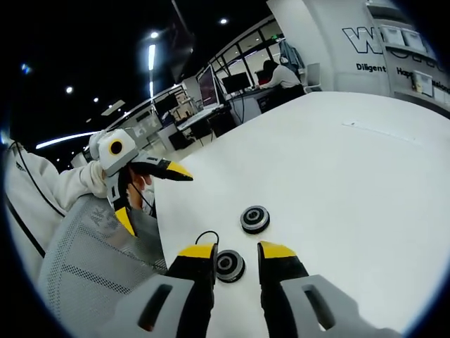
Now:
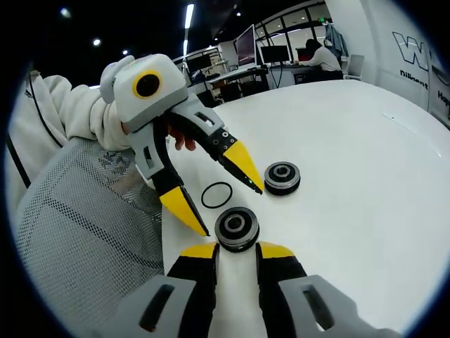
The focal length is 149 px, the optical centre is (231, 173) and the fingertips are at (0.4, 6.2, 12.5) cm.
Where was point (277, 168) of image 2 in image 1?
[249, 213]
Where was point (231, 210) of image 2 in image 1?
[221, 253]
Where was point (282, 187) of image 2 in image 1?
[256, 227]
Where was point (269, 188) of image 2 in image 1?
[246, 230]
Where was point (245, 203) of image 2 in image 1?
[230, 246]
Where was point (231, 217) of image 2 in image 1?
[222, 259]
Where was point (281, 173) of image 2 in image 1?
[253, 217]
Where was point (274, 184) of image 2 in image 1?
[249, 227]
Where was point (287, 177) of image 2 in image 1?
[259, 218]
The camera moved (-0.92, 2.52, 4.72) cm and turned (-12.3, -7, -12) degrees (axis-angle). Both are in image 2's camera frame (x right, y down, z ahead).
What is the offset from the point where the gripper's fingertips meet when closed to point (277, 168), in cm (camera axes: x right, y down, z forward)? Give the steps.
Same point in image 1: (249, 213)
Lens distortion: too large to triangulate
Estimated depth ~ 16.8 cm
Right of the camera = (x - centre x) * depth / focal length = (277 - 231) * 16.8 / 149 = 5.2 cm
Down from the camera = (y - centre y) * depth / focal length = (168 - 173) * 16.8 / 149 = -0.6 cm
From the fingertips = (right, down, depth) - fingertips = (5.2, -0.6, 16.8) - (0.4, 6.2, 12.5) = (4.8, -6.8, 4.3) cm
Between the fingers? no
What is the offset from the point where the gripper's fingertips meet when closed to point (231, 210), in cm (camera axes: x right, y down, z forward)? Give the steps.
Same point in image 1: (221, 253)
Lens distortion: small
Corrected for the turn = (221, 253) rotated by (12.3, 7, 12) degrees = (227, 214)
Shift in x = 227 - 231 = -4 px, too small to triangulate
Estimated depth ~ 14.4 cm
Right of the camera = (x - centre x) * depth / focal length = (231 - 231) * 14.4 / 149 = 0.0 cm
Down from the camera = (y - centre y) * depth / focal length = (210 - 173) * 14.4 / 149 = 3.6 cm
From the fingertips = (right, down, depth) - fingertips = (0.0, 3.6, 14.4) - (0.4, 6.2, 12.5) = (-0.4, -2.6, 1.9) cm
Between the fingers? no
